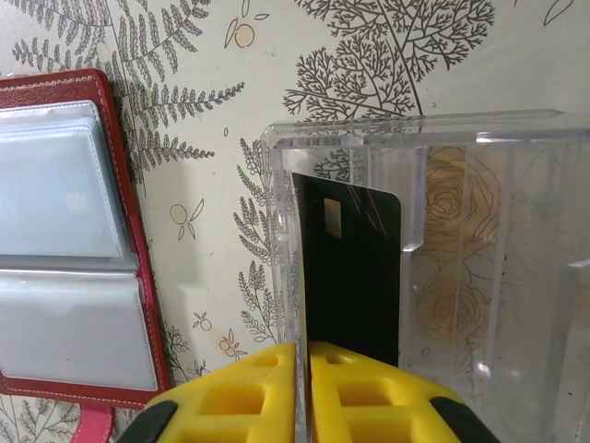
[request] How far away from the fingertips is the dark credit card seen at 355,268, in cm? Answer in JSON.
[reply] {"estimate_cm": 2.7}
